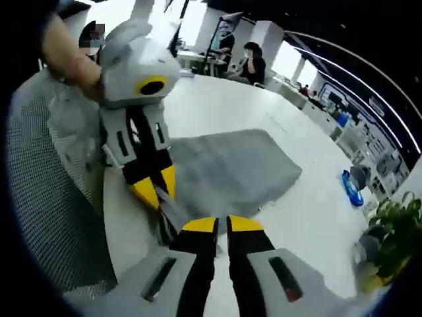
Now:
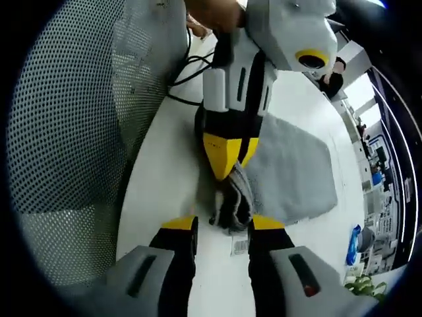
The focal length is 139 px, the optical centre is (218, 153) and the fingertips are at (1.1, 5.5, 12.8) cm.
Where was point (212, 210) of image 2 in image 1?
[157, 236]
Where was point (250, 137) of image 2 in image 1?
[160, 170]
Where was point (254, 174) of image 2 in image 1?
[188, 193]
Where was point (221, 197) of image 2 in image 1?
[159, 225]
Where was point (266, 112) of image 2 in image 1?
[173, 141]
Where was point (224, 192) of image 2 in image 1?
[159, 221]
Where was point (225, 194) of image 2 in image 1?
[160, 222]
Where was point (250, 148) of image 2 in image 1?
[166, 178]
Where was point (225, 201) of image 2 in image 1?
[161, 227]
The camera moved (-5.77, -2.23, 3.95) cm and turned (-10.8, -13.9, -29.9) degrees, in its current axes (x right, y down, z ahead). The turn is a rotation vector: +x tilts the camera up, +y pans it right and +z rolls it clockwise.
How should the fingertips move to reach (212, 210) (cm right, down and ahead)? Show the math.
In image 1: (157, 236)
Lens distortion: too large to triangulate
Estimated depth ≈ 13.8 cm
Right of the camera ≈ -0.6 cm
Down from the camera ≈ 5.9 cm
From the fingertips = (right, down, depth) − fingertips = (-0.6, 5.9, 13.8) − (1.1, 5.5, 12.8) = (-1.7, 0.4, 1.0) cm
Would the fingertips close on that exact spot? maybe
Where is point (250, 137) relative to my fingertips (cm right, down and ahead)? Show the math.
In image 1: (160, 170)
Lens distortion: too large to triangulate
Estimated depth ≈ 13.3 cm
Right of the camera ≈ 3.1 cm
Down from the camera ≈ -1.7 cm
From the fingertips = (right, down, depth) − fingertips = (3.1, -1.7, 13.3) − (1.1, 5.5, 12.8) = (2.0, -7.2, 0.5) cm
Would the fingertips close on that exact spot? no
